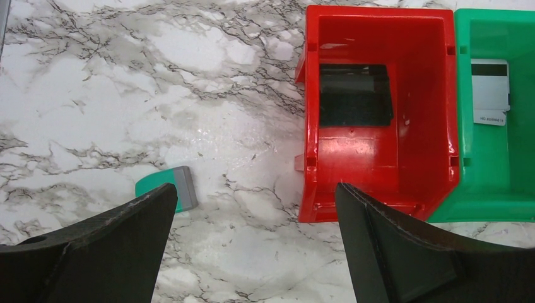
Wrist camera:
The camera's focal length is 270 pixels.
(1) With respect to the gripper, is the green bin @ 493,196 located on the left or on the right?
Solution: right
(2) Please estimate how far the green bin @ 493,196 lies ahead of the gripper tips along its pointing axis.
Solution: 5.7 centimeters
